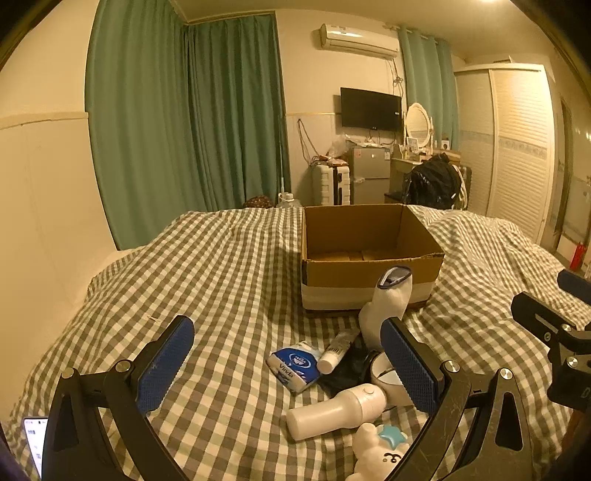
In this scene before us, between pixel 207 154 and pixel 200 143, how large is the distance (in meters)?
0.14

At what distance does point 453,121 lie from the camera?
1.93 metres

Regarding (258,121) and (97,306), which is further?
(258,121)

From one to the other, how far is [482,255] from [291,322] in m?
0.46

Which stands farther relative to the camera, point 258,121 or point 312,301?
point 258,121

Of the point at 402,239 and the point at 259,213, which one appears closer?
the point at 402,239

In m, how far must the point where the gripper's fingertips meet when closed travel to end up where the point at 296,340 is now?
0.19

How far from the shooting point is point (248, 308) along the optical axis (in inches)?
12.02

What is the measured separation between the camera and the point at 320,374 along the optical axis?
22.6 centimetres

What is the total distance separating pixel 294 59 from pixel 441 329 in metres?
2.49

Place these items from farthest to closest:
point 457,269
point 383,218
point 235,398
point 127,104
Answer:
point 127,104
point 383,218
point 457,269
point 235,398

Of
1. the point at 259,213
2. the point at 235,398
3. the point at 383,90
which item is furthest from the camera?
the point at 383,90

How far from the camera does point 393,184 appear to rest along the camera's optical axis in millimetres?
2028

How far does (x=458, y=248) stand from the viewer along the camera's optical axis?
36.1 centimetres

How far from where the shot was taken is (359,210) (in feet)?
1.41

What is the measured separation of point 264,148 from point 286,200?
0.80 m

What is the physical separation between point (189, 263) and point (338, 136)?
2.19 m

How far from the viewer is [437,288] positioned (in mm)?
323

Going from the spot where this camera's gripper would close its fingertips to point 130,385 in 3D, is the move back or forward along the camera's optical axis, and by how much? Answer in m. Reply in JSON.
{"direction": "back", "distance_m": 0.077}

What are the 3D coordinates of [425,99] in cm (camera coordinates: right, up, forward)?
(161.4, 177.6, 181.2)

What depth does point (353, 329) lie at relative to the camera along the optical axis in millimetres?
315

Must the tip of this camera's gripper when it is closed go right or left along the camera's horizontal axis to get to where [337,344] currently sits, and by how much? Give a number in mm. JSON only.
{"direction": "right", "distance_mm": 63}

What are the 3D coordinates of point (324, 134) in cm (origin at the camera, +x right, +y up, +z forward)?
(38.4, 118.1, 203.6)

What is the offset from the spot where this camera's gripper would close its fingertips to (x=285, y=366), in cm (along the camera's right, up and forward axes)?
(-0.1, -8.2, 8.4)

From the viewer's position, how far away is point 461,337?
0.20 metres

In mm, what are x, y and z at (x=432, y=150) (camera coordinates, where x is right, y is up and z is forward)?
(1648, 1153, 1984)

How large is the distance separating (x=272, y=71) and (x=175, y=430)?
253.0 centimetres
